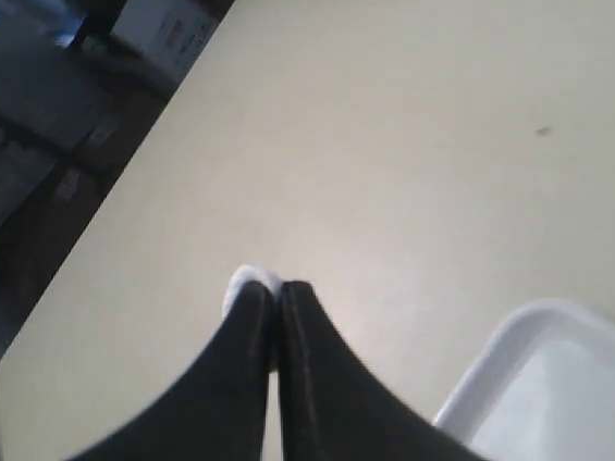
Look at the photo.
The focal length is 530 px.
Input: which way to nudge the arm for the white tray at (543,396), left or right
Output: right
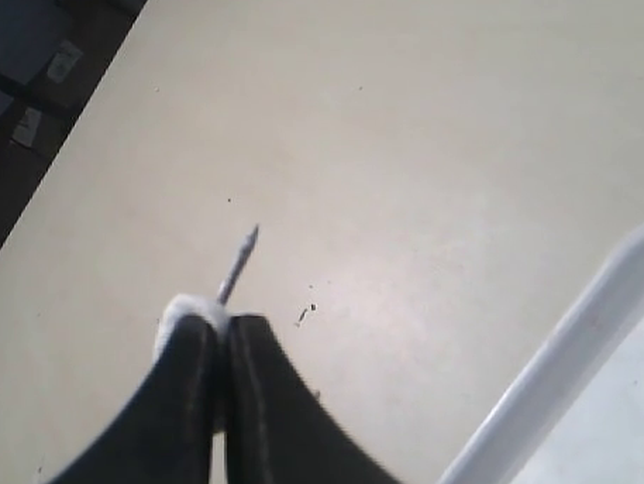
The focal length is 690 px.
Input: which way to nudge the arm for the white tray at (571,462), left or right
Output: right
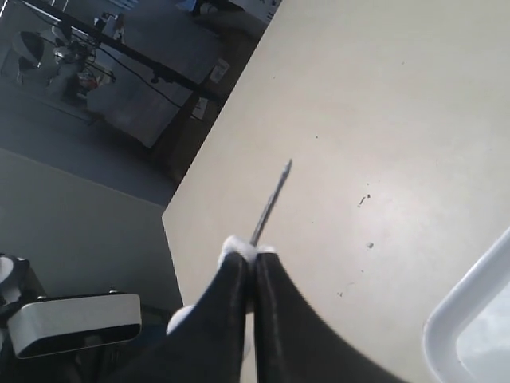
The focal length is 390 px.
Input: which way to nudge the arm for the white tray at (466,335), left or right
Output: right
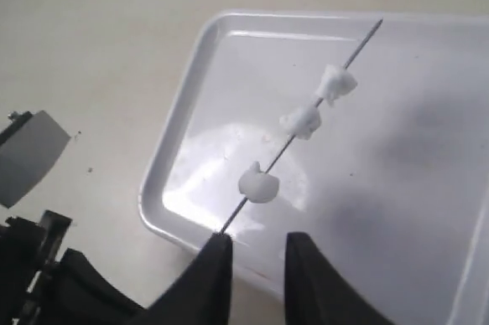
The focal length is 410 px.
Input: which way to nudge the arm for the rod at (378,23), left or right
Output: right
